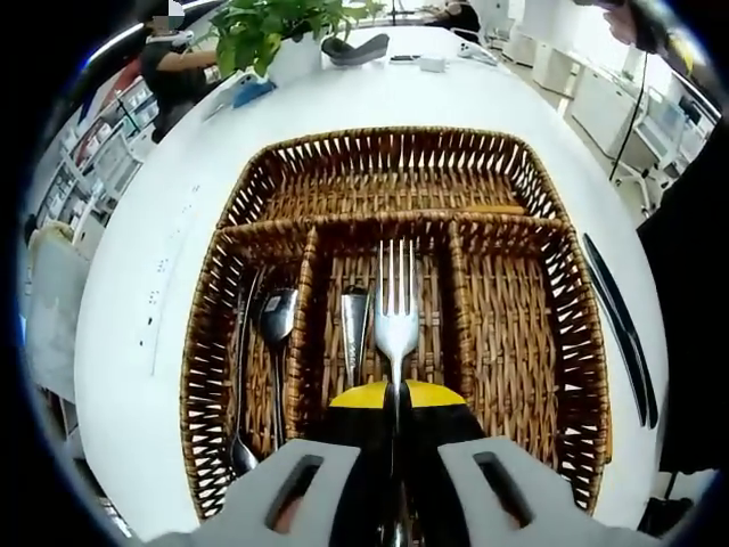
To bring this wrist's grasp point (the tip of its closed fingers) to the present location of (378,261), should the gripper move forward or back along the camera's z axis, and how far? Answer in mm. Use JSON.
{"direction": "forward", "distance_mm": 29}

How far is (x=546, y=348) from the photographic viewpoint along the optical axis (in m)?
0.138

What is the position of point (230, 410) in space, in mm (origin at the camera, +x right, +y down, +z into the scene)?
(-116, 96, 130)

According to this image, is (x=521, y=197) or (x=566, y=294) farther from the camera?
(x=521, y=197)

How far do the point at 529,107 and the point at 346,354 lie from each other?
18.43 inches

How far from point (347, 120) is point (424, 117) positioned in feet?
0.339

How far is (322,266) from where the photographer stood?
157 millimetres

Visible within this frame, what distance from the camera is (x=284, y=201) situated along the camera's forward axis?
0.208 metres

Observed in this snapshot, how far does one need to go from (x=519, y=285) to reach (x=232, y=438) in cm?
23.6

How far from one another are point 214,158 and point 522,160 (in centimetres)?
43.2

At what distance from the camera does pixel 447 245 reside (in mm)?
138

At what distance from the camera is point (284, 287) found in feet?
0.548

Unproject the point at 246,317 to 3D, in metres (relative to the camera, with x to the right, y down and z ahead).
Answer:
(-0.104, 0.027, 0.154)

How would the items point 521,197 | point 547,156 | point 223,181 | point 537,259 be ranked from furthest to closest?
point 223,181, point 547,156, point 521,197, point 537,259

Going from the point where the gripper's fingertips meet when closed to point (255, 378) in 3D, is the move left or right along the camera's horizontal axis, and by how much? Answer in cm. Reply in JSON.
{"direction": "left", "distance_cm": 9.0}

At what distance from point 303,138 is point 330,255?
114 millimetres

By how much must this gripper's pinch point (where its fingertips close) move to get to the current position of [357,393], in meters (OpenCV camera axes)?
(-0.010, -0.002, -0.030)

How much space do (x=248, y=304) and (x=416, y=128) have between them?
194 mm

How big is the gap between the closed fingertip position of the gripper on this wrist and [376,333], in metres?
0.023

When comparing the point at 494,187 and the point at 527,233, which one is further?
the point at 494,187

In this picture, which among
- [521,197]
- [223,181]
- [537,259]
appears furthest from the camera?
[223,181]

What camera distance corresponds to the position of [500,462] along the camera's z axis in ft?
0.158

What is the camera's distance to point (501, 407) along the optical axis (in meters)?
0.126

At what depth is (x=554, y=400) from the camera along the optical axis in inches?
4.79

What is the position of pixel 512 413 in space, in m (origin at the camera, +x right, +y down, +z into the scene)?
(0.081, 0.086, 0.124)

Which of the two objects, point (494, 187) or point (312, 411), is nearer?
point (312, 411)

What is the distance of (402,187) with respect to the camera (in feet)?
0.664
